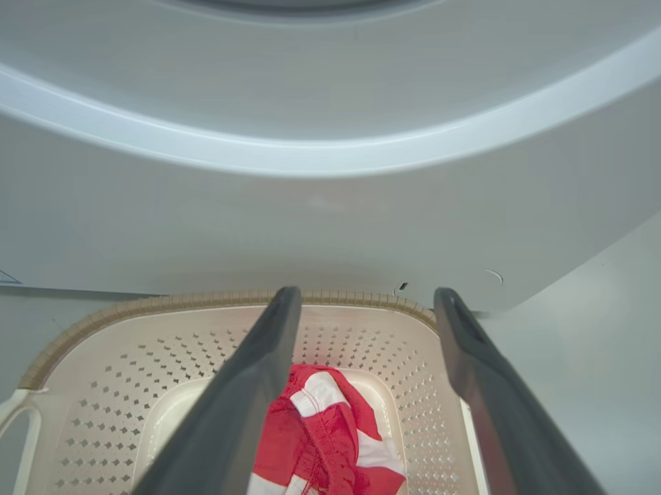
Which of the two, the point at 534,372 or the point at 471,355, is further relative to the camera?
the point at 534,372

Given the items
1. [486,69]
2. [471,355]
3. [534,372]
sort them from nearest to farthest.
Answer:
1. [471,355]
2. [486,69]
3. [534,372]

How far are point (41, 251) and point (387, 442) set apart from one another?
281mm

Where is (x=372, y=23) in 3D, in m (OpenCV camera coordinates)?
(0.017, -0.089, 0.129)

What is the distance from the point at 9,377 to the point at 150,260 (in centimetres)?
17.9

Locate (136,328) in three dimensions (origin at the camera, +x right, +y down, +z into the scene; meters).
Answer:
(-0.122, 0.051, 0.228)

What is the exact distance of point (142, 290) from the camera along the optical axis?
0.974ft

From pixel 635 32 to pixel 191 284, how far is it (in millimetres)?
313

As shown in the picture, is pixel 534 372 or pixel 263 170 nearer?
pixel 263 170

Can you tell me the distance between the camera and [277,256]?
0.837 ft

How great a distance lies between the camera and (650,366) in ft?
1.333

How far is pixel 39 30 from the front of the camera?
0.437ft

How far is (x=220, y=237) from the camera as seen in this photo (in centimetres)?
23.1

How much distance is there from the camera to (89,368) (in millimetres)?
235

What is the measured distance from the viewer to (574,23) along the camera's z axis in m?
0.118

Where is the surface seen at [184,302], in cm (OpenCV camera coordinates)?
(-9.1, 3.4, 22.4)

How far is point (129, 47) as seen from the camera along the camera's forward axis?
14.0cm

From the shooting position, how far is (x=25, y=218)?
0.207 m

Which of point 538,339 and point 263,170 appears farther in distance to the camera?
point 538,339

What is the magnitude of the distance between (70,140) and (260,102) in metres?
0.086

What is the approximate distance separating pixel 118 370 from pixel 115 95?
7.47 inches

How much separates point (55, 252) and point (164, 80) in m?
0.161

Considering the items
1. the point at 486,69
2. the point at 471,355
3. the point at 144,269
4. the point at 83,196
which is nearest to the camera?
the point at 471,355
